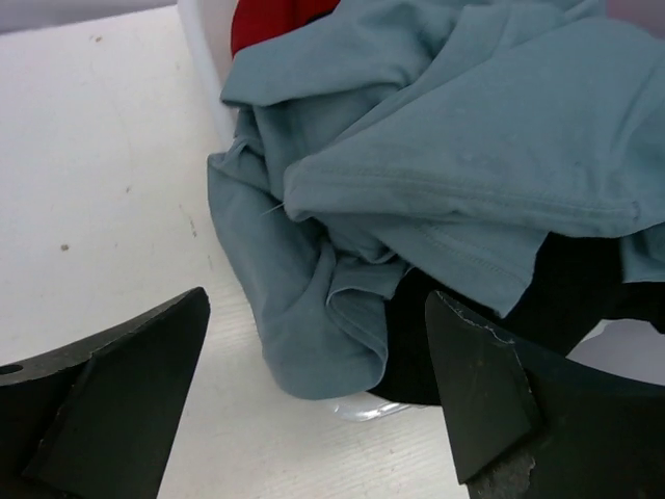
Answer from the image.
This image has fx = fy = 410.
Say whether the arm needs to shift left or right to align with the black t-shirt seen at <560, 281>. right
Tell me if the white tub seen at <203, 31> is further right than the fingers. nope
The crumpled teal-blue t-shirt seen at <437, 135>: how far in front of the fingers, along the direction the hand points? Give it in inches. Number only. 3.4
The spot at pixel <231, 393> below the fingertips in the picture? yep
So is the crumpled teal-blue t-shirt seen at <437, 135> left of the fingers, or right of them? right
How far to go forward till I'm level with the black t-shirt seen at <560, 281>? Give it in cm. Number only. 5.6
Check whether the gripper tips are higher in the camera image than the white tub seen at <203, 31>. nope
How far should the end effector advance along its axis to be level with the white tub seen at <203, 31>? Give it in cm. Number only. 23.2
